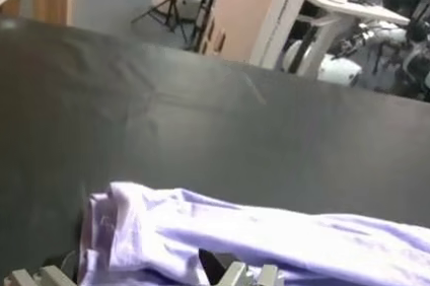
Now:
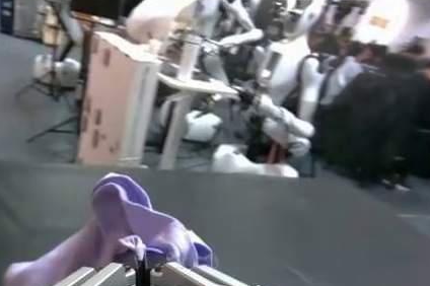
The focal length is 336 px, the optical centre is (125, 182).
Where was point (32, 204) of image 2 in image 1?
[170, 80]
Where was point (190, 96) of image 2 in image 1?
[339, 22]
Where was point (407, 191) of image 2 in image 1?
out of view
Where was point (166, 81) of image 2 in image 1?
[315, 0]
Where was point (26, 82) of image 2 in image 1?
[143, 11]
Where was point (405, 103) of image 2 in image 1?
out of view
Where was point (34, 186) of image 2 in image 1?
[171, 66]
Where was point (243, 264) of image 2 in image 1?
[412, 180]
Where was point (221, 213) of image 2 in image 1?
[383, 129]
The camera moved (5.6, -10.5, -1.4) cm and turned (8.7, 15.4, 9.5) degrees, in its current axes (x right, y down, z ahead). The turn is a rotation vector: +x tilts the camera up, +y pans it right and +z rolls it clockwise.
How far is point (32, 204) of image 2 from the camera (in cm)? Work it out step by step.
Same point in image 1: (170, 80)
Lens distortion: small
Corrected for the turn = (170, 80) rotated by (-8.7, -15.4, -9.5) degrees = (67, 135)
Disparity in y = 135 − 204 = -69 px
Pixels from centre = 135 − 182 = -47 px
Depth = (focal length × move down − pixels from centre × move ahead) / disparity = (336 × (-10.5) − (-47) × (-1.4)) / (-69) = (-3528 − 65.8) / (-69) = -3593.8 / (-69) = 52.1 cm
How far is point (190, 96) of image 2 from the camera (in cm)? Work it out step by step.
Same point in image 1: (339, 22)
Lens distortion: small
Corrected for the turn = (339, 22) rotated by (-8.7, -15.4, -9.5) degrees = (201, 73)
Disparity in y = 73 − 96 = -23 px
Pixels from centre = 73 − 182 = -109 px
Depth = (focal length × move down − pixels from centre × move ahead) / disparity = (336 × (-10.5) − (-109) × (-1.4)) / (-23) = (-3528 − 152.6) / (-23) = -3680.6 / (-23) = 160.0 cm
